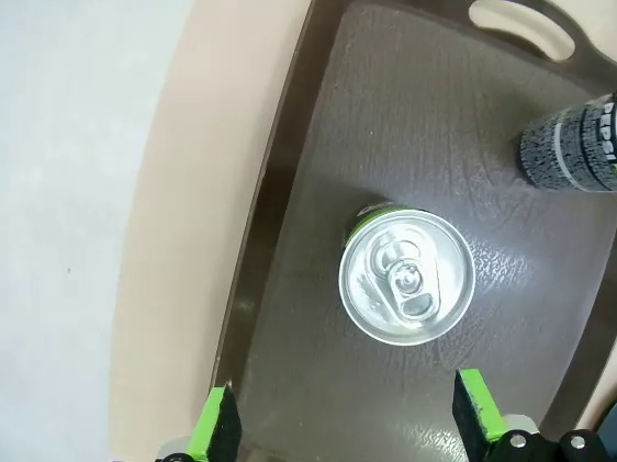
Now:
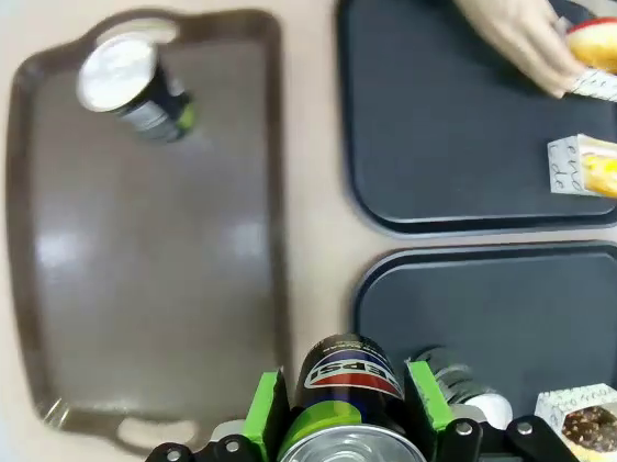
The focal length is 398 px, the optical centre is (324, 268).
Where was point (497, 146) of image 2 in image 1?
out of view
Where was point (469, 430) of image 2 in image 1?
on the gripper
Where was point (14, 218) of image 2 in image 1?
[277, 186]
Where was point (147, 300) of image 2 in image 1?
[440, 361]
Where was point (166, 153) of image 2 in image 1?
[531, 199]
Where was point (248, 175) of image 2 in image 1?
[595, 263]
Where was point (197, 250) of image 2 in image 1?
[520, 324]
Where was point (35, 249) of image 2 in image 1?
[290, 241]
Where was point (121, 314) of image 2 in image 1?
[396, 367]
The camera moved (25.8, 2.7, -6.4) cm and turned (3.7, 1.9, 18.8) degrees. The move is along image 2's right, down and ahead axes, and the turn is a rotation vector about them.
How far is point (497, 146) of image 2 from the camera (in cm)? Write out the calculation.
Same point in image 1: out of view, so can't triangulate
Depth by eye ≈ 34.5 cm
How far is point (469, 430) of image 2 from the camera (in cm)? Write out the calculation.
Same point in image 1: it moves with the camera, so can't triangulate
Depth by eye ≈ 9.2 cm
